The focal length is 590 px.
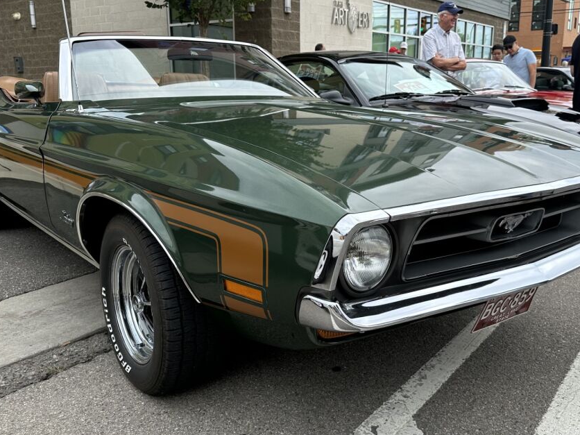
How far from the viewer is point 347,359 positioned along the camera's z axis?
2689 mm

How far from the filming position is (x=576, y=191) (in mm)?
2294

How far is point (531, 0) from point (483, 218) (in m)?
45.1

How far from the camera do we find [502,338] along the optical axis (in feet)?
9.69

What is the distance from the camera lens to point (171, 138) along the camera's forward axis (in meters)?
2.24

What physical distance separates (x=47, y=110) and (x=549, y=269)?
250 centimetres

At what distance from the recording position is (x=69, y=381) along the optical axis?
99.1 inches

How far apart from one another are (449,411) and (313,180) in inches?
44.8

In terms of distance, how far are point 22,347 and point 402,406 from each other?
5.96 feet

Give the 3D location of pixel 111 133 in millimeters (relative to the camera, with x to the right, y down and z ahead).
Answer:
(-751, -352, 2463)

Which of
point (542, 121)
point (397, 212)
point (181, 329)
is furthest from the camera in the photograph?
point (542, 121)

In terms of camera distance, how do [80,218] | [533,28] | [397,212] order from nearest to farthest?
[397,212], [80,218], [533,28]

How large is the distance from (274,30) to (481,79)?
16.7 ft

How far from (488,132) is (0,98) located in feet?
10.6

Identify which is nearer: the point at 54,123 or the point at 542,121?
the point at 54,123

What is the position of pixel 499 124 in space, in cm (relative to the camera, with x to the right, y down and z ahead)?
(108, -48, 304)

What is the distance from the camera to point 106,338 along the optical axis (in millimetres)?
2939

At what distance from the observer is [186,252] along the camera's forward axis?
6.51 ft

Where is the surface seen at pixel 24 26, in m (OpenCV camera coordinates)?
(-6.68, -4.80, 14.77)

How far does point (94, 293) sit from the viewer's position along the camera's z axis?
3.50 metres

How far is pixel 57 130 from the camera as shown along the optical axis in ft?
9.33

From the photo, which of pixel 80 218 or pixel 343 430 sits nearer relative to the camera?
pixel 343 430

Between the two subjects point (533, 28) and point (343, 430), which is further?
point (533, 28)
